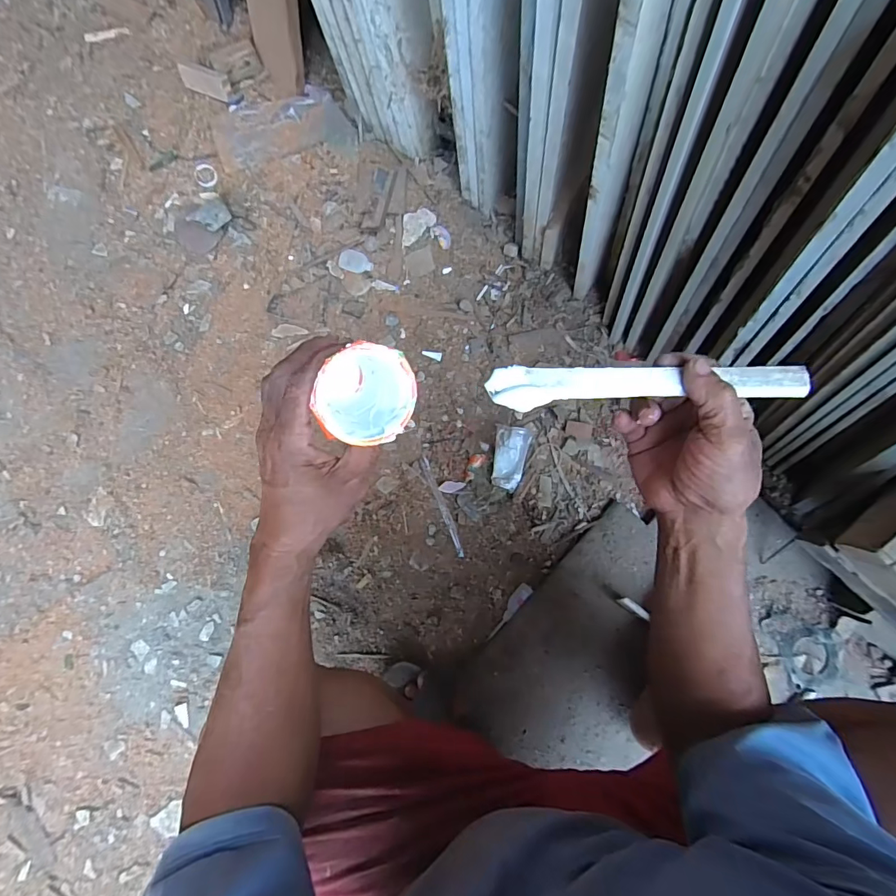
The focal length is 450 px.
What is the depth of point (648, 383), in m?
0.32
